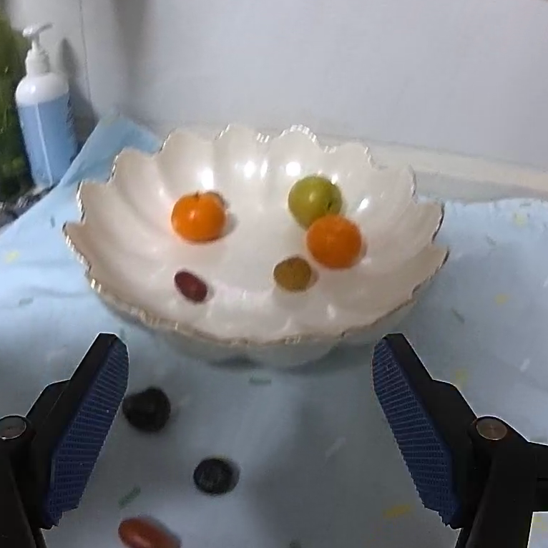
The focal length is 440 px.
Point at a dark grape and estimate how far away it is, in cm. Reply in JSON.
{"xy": [216, 475], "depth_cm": 20.6}
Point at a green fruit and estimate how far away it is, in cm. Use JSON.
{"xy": [314, 196], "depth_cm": 38.4}
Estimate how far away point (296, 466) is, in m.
0.220
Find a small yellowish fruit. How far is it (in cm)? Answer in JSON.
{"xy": [292, 272], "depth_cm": 32.8}
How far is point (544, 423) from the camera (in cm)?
22.5
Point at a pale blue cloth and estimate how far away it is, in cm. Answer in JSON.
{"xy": [16, 300], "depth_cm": 31.9}
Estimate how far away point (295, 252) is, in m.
0.378
